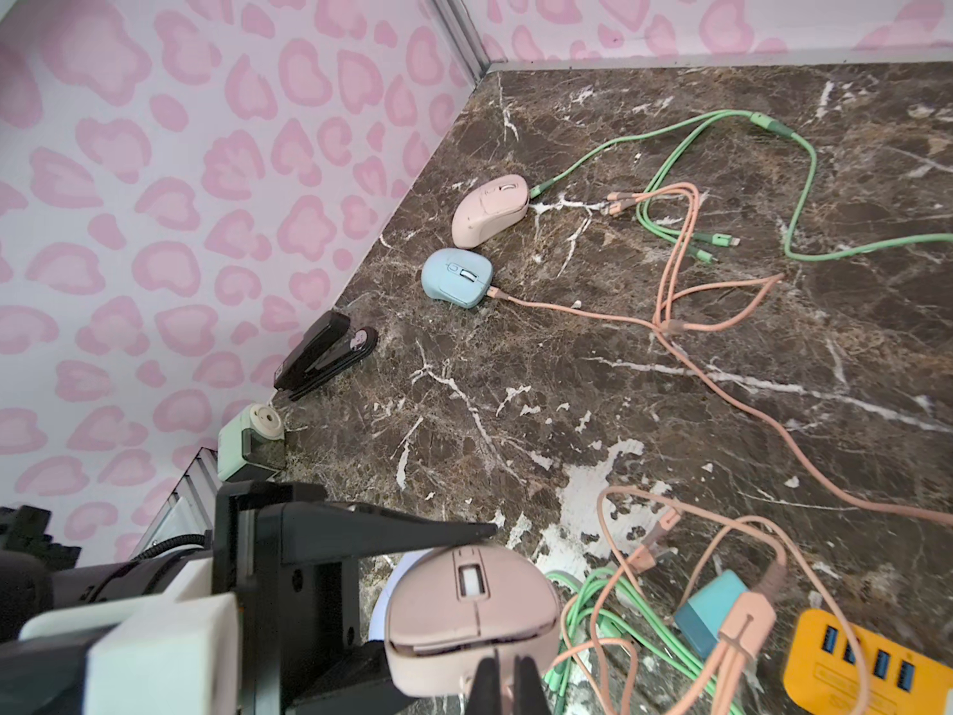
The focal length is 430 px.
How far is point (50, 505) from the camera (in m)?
0.567
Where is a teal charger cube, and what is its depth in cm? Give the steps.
Location: (701, 615)
Edge pixels: (686, 639), (743, 583)
Apparent size = sqrt((743 - 686)^2 + (639 - 583)^2) = 80 px
True size ≈ 4.6 cm
Depth = focal length * true size / apparent size = 430 * 4.6 / 80 = 24.7 cm
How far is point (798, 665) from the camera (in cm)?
23.6
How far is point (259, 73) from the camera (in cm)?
54.6
